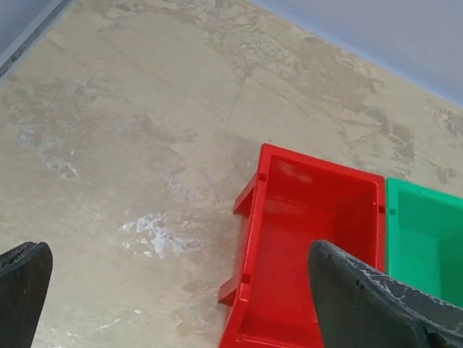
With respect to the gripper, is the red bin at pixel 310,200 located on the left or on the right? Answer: Going by the photo, right.
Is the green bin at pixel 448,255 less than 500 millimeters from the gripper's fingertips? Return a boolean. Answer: True
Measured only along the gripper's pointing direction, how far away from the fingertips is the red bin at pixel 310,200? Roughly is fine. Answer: 19 centimeters in the pointing direction.
